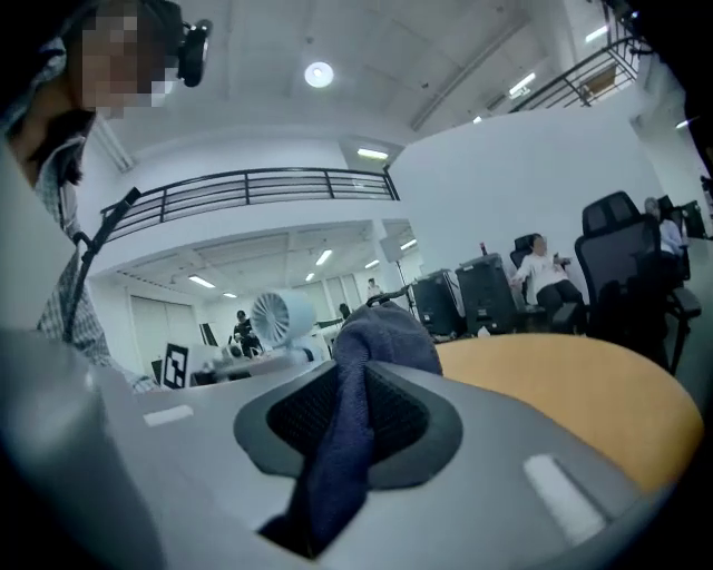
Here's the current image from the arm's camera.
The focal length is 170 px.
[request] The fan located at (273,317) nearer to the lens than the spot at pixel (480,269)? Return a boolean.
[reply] true
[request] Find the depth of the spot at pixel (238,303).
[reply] 16 feet
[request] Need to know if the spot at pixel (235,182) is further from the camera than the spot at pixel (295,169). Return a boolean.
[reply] false
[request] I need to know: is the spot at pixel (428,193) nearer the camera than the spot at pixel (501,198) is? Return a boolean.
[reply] false
